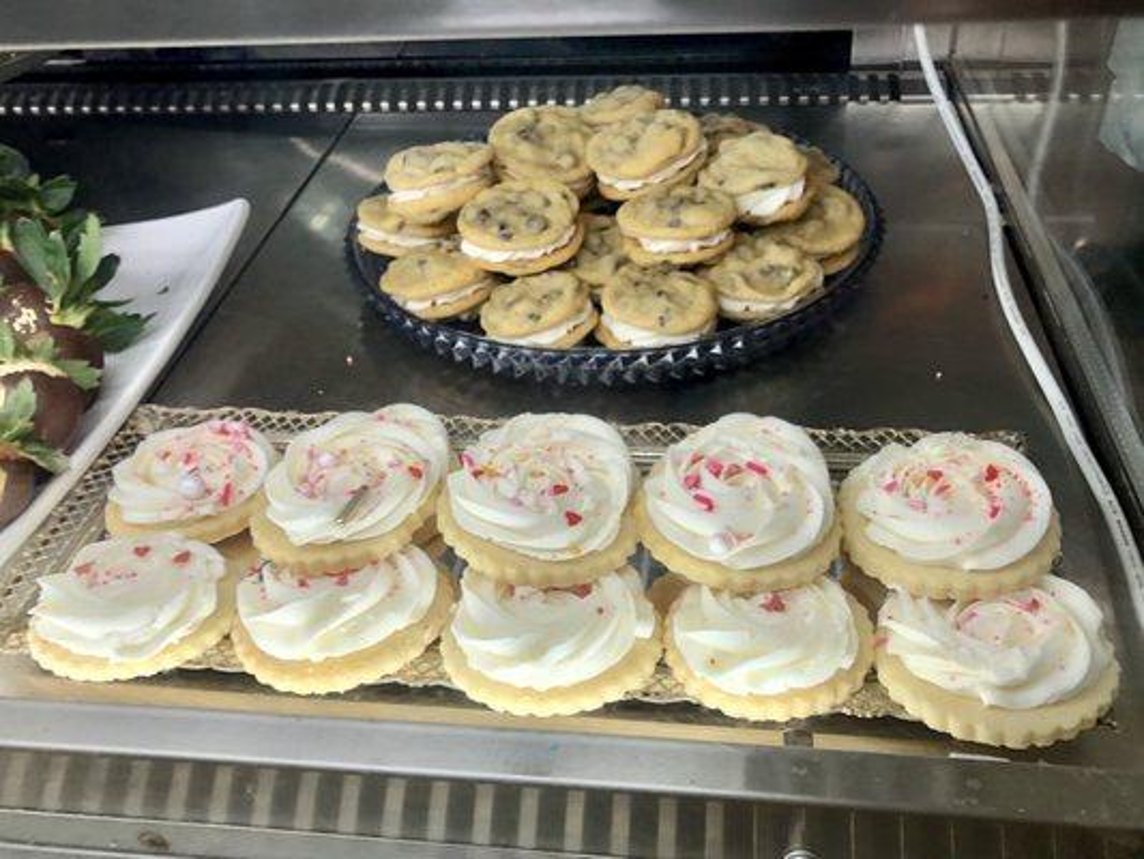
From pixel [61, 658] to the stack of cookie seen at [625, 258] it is 12.1 inches.
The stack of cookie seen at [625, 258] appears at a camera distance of 31.6 inches.
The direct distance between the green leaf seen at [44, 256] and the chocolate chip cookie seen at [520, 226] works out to 8.4 inches.
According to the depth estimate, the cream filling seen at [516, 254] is 30.9 inches from the camera.
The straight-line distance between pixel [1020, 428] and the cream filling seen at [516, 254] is 9.1 inches.
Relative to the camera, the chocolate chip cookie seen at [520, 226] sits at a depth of 30.9 inches.
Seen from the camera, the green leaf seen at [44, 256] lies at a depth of 30.8 inches.
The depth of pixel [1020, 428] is 28.6 inches.
